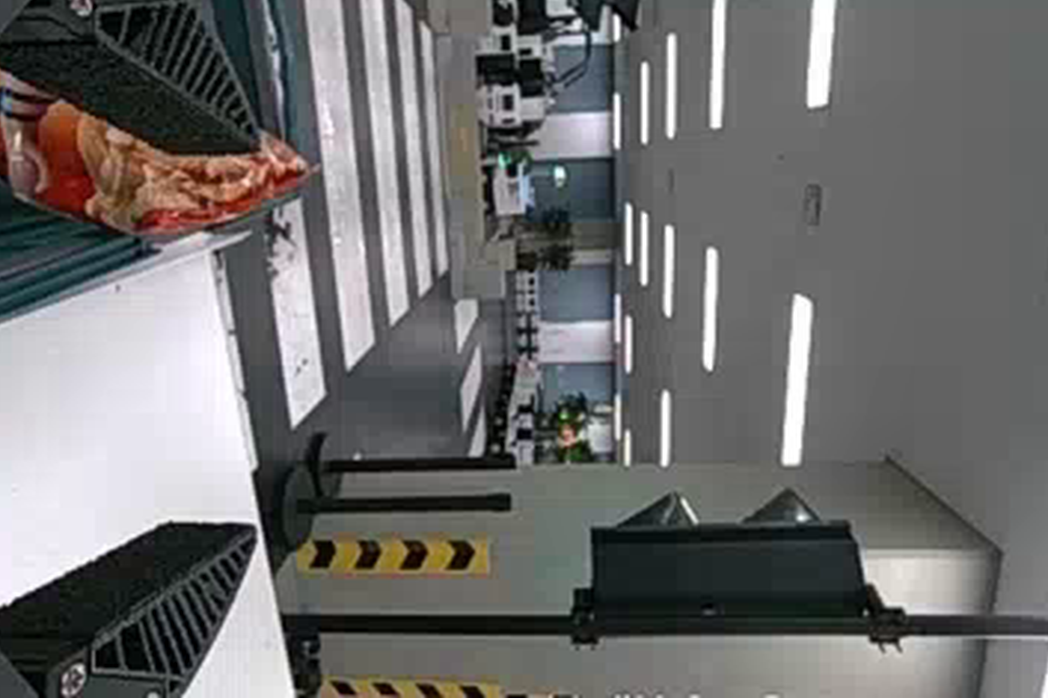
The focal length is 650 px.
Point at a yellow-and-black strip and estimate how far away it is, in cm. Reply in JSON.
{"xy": [449, 556], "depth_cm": 254.5}
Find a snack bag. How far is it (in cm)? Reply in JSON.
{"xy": [75, 167], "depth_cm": 26.5}
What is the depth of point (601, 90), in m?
11.321
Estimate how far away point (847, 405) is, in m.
3.567
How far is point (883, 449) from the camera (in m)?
3.169
